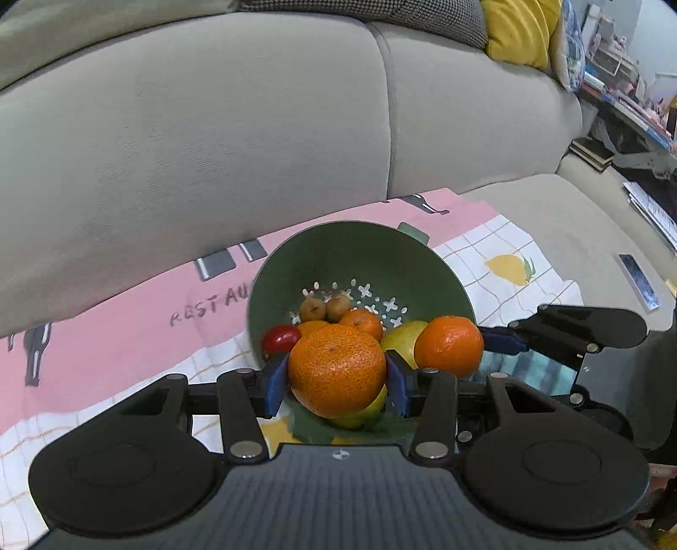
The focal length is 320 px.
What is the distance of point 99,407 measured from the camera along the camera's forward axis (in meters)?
0.201

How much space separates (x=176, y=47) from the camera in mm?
215

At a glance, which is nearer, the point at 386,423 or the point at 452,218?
the point at 386,423

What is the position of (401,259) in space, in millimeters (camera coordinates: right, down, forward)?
(56, -26, 288)

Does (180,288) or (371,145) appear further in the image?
(371,145)

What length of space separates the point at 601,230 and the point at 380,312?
638 mm

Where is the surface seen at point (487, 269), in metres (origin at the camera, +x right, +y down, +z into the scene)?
(0.177, -0.022, 0.354)

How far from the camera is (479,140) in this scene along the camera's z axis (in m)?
0.489

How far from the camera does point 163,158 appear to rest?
0.843 feet

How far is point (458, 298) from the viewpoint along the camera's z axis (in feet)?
0.865

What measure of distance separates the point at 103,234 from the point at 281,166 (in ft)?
0.685

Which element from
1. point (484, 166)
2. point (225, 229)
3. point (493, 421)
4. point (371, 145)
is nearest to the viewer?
point (493, 421)

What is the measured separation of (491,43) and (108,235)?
0.687 m

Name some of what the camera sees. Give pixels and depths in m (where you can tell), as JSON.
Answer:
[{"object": "yellow cushion", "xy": [520, 30]}, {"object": "mandarin", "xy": [336, 372], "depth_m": 0.124}, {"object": "green colander bowl", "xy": [363, 258], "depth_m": 0.292}]

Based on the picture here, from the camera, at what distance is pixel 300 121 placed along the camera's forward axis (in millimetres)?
319

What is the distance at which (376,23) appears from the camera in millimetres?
333

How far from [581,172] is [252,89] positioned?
92.0cm

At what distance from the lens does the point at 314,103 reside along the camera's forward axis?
0.317 metres
